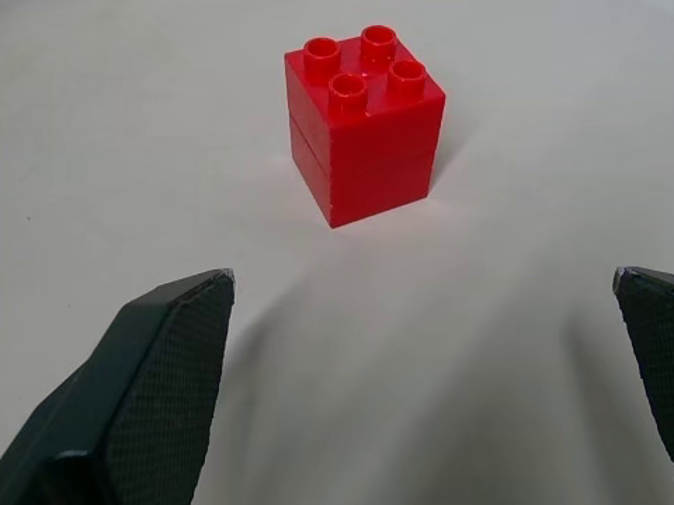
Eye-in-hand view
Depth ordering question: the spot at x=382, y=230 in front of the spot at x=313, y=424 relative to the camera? No.
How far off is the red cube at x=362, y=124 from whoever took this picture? Roughly 0.118 metres.
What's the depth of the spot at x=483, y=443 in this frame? Roughly 0.109 metres.
